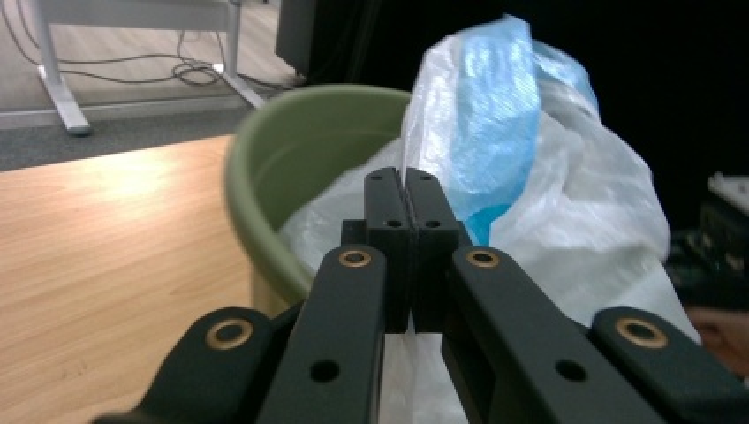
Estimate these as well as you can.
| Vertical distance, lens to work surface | 29.1 centimetres |
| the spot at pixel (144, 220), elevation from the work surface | 0.0 centimetres |
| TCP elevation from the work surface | 23.1 centimetres |
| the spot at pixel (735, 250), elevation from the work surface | 17.6 centimetres |
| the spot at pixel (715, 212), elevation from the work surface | 19.0 centimetres |
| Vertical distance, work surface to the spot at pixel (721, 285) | 15.5 centimetres |
